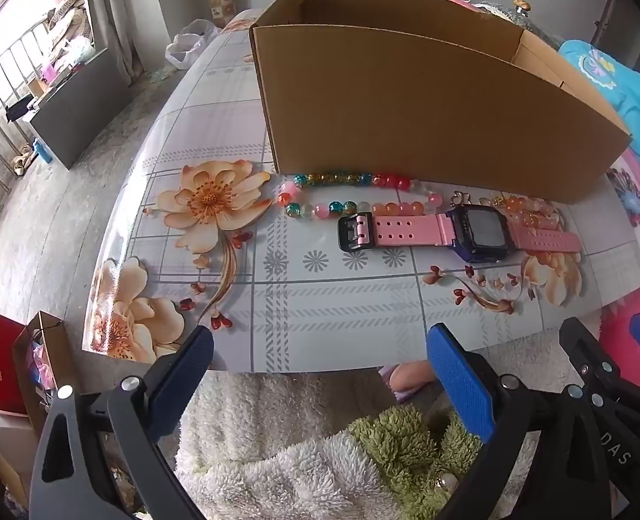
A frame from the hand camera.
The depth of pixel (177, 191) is eighteen centimetres.
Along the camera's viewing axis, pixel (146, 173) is nineteen centimetres out.
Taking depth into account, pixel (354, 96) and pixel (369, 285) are eleven centimetres apart.
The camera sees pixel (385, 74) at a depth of eleven centimetres.
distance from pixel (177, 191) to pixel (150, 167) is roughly five centimetres
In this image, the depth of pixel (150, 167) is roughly twenty centimetres.
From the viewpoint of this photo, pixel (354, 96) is thirteen centimetres away.
